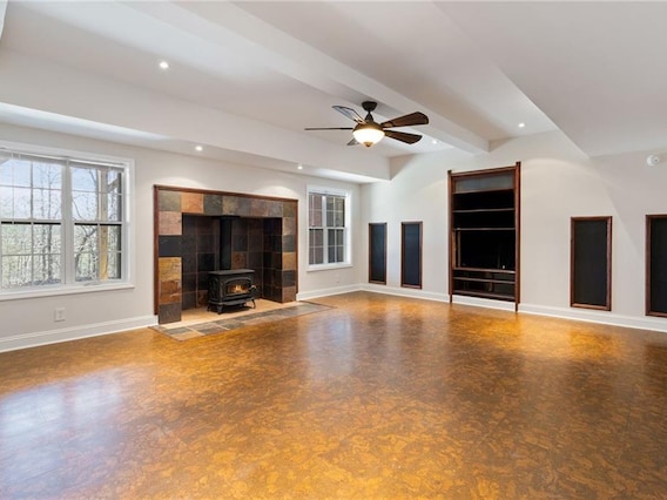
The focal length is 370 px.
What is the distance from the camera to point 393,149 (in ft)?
26.0

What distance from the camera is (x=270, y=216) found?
24.2 feet

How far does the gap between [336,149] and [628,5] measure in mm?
5596

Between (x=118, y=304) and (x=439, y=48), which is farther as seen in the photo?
(x=118, y=304)

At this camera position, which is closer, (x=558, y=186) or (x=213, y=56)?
(x=213, y=56)

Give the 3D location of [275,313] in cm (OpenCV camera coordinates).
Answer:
(-102, 113, 661)

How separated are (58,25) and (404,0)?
294 centimetres

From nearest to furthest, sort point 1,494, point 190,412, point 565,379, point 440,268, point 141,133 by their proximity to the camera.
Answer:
point 1,494 < point 190,412 < point 565,379 < point 141,133 < point 440,268

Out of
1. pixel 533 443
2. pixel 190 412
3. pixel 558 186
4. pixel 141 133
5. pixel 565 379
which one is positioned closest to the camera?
pixel 533 443

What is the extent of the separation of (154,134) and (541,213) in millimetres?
6263

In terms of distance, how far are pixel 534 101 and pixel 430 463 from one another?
3.24 metres

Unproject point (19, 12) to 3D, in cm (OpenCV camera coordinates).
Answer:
(-253, -192, 306)

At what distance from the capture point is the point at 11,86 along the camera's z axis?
3817mm

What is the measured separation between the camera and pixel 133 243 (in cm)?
552

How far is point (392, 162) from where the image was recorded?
875 centimetres

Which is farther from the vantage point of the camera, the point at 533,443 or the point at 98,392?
the point at 98,392

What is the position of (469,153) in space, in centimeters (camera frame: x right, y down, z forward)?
(265, -189, 727)

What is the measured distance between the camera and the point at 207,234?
7.14m

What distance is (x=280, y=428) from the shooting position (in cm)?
273

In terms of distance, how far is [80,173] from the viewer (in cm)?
514

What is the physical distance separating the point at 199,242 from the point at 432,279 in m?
4.84

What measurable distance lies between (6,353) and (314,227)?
5617 millimetres

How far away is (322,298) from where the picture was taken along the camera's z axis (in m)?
8.24
